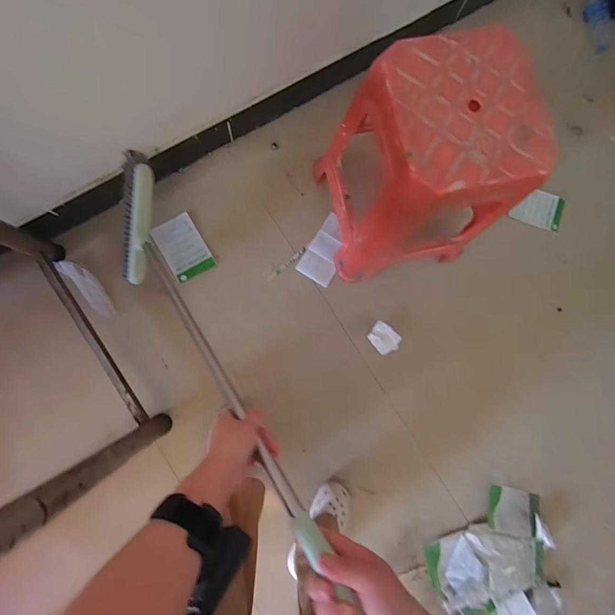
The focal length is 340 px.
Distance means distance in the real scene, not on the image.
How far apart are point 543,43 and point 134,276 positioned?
1725mm

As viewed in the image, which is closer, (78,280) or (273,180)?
(78,280)

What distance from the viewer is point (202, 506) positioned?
1.034 ft

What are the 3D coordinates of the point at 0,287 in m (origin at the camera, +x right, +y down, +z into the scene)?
(-0.757, -0.049, 0.848)

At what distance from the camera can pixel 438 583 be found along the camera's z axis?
0.900 meters

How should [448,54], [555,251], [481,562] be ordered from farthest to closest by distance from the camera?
[555,251] > [481,562] > [448,54]

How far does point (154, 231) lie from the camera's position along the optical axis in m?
0.958

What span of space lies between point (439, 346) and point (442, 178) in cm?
63.0

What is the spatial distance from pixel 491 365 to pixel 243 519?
2.591ft

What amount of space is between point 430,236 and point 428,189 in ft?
0.771

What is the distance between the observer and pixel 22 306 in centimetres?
87.1

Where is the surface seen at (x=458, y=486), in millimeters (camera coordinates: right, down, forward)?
(426, 506, 967)

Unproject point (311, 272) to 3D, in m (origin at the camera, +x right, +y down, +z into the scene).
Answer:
(0.011, -0.101, 0.988)

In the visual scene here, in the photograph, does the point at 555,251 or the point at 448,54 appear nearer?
the point at 448,54

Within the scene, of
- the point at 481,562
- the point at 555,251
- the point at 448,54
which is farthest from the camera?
the point at 555,251

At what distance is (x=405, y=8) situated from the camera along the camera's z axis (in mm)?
1185

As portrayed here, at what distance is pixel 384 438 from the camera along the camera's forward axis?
960 mm

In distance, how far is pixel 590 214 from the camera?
117.4 cm

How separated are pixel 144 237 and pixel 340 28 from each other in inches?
43.93

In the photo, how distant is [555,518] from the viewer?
938 millimetres

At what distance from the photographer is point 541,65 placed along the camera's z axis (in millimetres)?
1339

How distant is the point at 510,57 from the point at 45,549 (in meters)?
1.535
